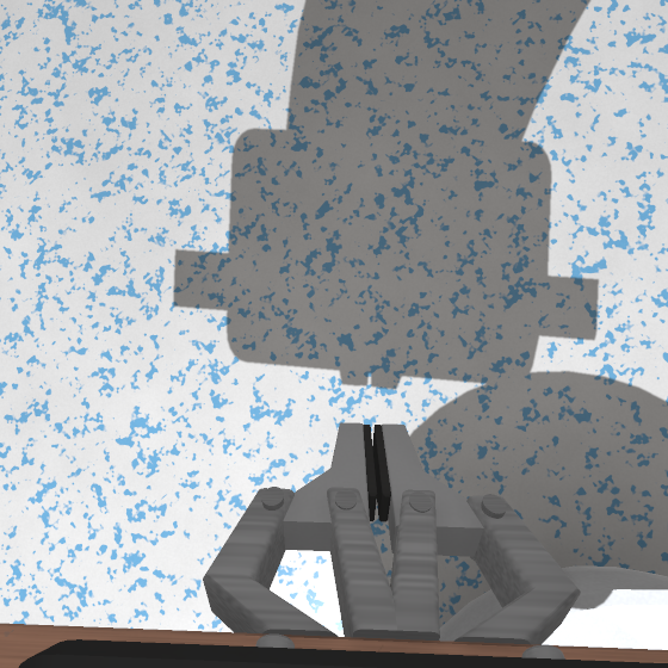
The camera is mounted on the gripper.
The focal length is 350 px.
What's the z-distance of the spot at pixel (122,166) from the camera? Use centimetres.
12.6 cm

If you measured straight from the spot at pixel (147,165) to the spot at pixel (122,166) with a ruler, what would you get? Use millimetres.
9 mm

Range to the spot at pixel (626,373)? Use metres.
0.111 m

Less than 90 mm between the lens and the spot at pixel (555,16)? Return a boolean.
false

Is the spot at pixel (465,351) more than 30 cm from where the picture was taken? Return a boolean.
false

